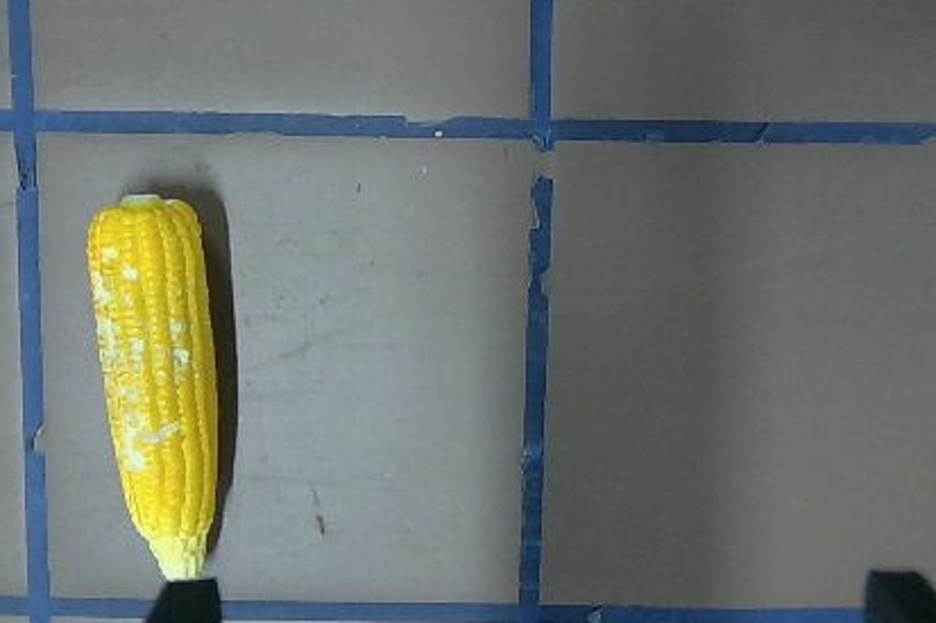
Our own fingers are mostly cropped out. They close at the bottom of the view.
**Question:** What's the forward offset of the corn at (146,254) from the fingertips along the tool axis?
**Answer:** 29.1 centimeters more.

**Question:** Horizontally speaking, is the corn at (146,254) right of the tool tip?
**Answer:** No.

